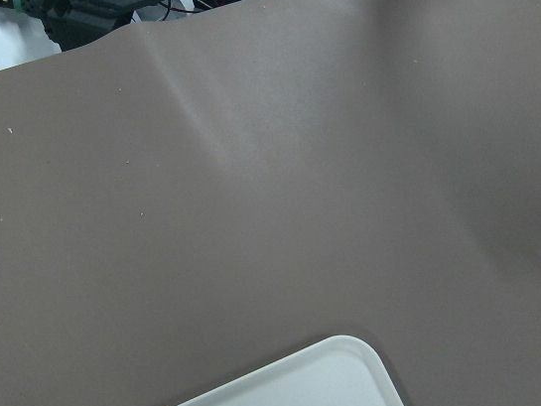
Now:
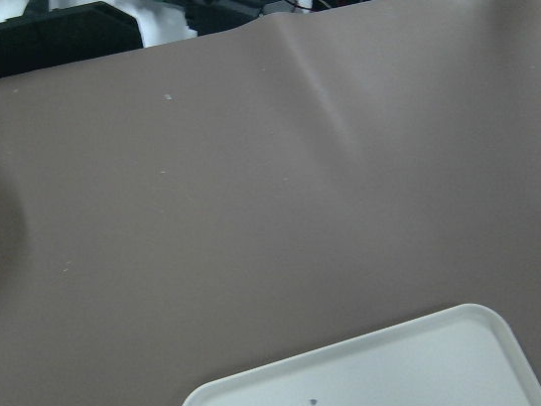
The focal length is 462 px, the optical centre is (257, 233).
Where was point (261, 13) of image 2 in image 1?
[118, 24]
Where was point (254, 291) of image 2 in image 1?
[104, 347]
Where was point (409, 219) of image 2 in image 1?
[278, 247]
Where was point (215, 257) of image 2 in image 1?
[60, 312]
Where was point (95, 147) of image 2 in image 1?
out of view
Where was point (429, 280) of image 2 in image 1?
[298, 313]
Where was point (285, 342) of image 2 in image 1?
[138, 402]
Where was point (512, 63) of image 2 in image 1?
[393, 59]
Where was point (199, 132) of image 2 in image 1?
[43, 168]
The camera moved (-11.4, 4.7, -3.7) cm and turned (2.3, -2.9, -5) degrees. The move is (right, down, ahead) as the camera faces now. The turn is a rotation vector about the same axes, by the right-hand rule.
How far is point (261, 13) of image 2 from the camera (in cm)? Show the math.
Same point in image 1: (118, 24)
Lens distortion: small
Without the rotation = (118, 24) rotated by (-2.3, 2.9, 5) degrees = (163, 39)
Disparity in x = 163 − 261 = -98 px
Pixels from centre = 163 − 257 = -94 px
Depth = (focal length × move right − pixels from centre × move ahead) / disparity = (462 × (-11.4) − (-94) × (-3.7)) / (-98) = (-5266.8 − 347.8) / (-98) = -5614.6 / (-98) = 57.3 cm
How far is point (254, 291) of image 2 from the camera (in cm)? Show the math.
Same point in image 1: (104, 347)
Lens distortion: small
Without the rotation = (104, 347) rotated by (-2.3, 2.9, 5) degrees = (118, 352)
Disparity in x = 118 − 254 = -136 px
Pixels from centre = 118 − 257 = -139 px
Depth = (focal length × move right − pixels from centre × move ahead) / disparity = (462 × (-11.4) − (-139) × (-3.7)) / (-136) = (-5266.8 − 514.3) / (-136) = -5781.1 / (-136) = 42.5 cm
